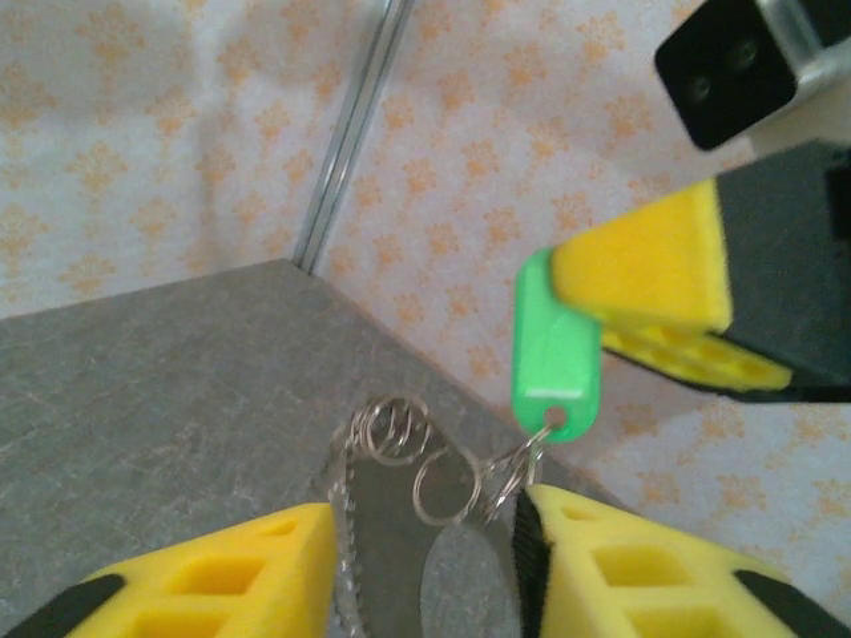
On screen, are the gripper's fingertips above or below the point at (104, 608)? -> above
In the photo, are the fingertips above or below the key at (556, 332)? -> below
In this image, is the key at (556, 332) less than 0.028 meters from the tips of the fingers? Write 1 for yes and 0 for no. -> 0
